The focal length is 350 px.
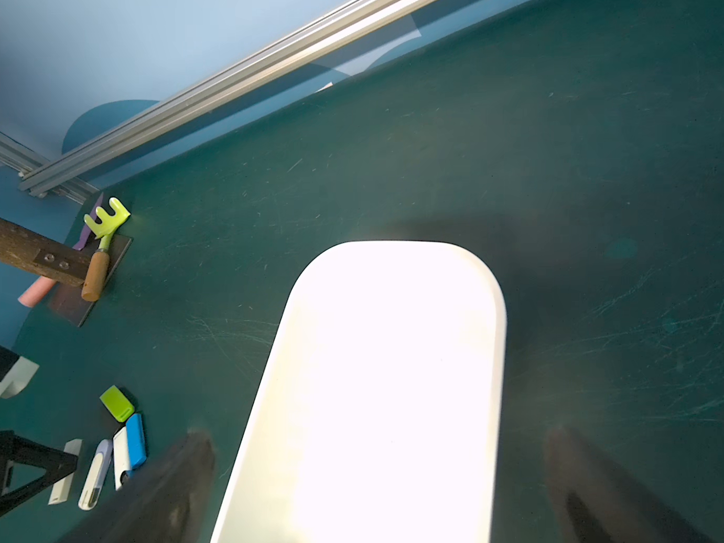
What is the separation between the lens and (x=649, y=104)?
284mm

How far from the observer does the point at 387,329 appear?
1.008 feet

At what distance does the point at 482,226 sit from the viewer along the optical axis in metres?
0.308

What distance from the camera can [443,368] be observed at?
0.893ft

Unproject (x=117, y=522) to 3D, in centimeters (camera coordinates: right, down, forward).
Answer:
(-4.5, 4.3, 6.7)

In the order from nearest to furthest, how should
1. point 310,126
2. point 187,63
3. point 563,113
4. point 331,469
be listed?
1. point 331,469
2. point 563,113
3. point 310,126
4. point 187,63

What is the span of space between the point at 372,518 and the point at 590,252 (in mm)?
239

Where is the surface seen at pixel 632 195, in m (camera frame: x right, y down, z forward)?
(0.205, -0.054, 0.262)

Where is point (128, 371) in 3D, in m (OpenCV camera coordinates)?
(-0.292, 0.116, 0.449)

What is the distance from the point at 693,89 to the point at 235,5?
0.521m

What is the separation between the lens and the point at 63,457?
0.387m

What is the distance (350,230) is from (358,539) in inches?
9.87

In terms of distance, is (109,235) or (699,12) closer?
(699,12)

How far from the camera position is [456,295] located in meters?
0.271

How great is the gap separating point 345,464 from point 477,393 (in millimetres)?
114

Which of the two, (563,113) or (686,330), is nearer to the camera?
(686,330)

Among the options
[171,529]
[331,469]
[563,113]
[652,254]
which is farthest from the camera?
[563,113]

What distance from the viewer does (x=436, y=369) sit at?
27.4 centimetres

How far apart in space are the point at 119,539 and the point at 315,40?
509 mm

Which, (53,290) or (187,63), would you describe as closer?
(187,63)

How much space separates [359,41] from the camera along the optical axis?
0.473 meters

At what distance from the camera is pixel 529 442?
230mm

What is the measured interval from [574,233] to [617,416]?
12.4 cm
